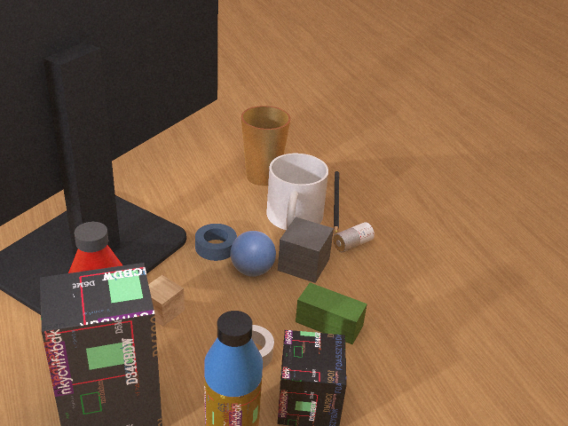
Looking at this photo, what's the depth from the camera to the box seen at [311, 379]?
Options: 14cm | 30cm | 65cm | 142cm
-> 65cm
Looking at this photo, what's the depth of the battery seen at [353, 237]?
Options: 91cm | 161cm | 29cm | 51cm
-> 91cm
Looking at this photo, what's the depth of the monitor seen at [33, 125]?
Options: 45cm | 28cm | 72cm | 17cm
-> 72cm
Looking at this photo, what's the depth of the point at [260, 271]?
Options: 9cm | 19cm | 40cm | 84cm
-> 84cm
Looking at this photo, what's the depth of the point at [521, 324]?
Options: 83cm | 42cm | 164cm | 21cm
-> 83cm
